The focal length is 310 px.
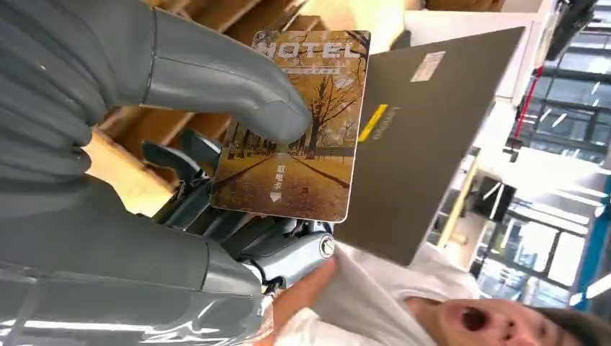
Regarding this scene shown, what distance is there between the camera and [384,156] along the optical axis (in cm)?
38.9

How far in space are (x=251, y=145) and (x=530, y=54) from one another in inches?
26.44

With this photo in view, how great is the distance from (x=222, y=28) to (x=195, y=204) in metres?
0.156

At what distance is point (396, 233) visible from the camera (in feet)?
1.011

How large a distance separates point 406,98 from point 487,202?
2897 mm

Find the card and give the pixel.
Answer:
(302,138)

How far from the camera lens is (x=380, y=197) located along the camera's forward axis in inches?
13.73

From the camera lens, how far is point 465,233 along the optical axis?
2828 mm

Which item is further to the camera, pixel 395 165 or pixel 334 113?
pixel 395 165

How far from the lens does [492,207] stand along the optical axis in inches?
111.27

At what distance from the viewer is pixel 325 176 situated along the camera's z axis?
119 millimetres

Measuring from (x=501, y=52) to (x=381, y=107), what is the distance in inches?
6.41

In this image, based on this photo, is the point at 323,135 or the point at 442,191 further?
the point at 442,191

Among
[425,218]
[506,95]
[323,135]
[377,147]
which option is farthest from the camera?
[506,95]

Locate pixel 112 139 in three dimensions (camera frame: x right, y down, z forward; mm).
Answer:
(-127, -24, 203)

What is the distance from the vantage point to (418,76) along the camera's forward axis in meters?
0.454

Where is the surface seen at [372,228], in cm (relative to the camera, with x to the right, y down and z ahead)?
(7.0, 5.6, 32.8)

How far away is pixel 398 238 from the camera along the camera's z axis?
0.996ft
